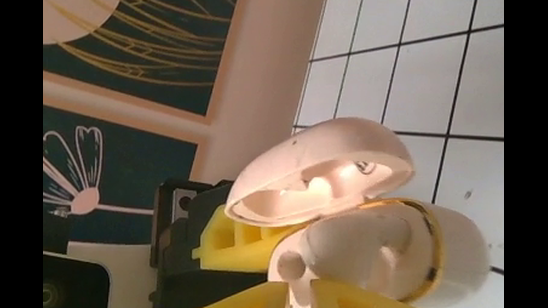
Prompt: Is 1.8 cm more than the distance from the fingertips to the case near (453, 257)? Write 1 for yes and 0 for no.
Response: 0

